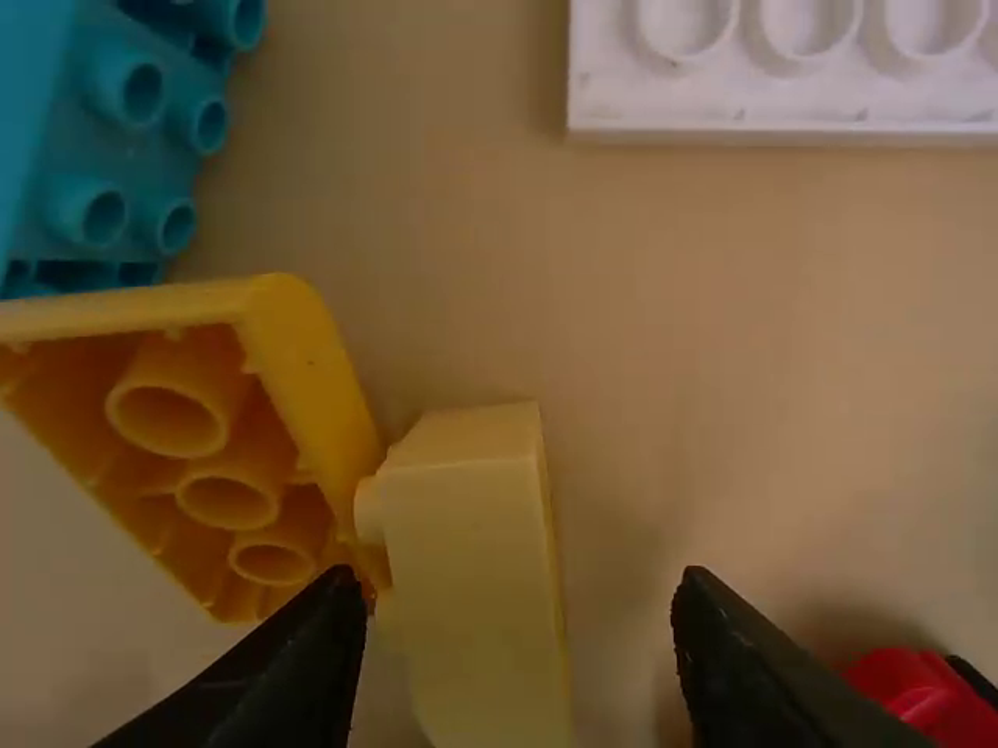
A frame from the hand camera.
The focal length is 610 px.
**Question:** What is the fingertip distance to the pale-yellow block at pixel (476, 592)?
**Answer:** I'd put it at 0.017 m.

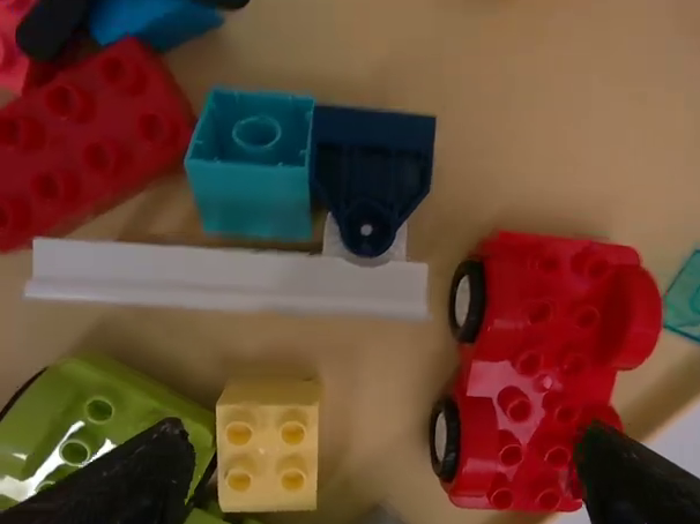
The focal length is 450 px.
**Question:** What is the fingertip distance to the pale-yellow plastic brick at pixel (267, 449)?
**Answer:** I'd put it at 0.065 m.

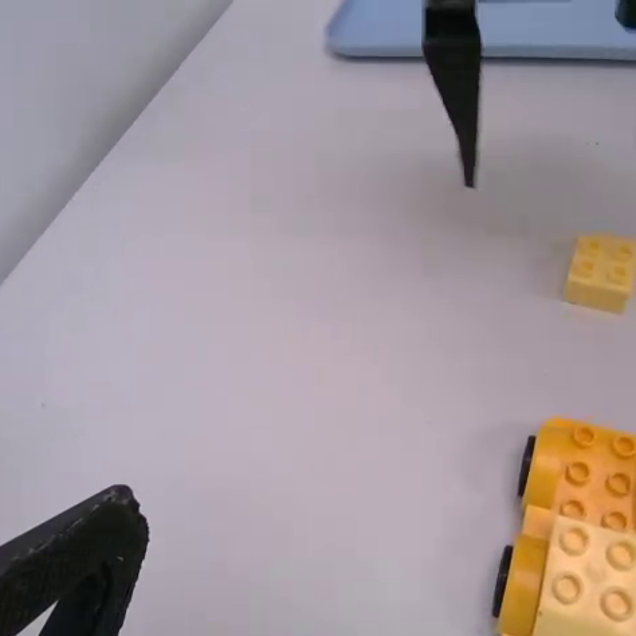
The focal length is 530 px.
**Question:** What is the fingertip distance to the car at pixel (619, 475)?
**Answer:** I'd put it at 0.149 m.

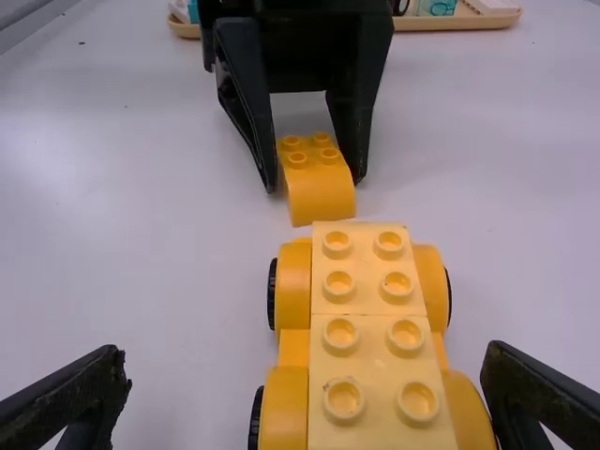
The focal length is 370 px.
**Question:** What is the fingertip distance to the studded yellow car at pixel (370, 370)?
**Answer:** I'd put it at 0.017 m.

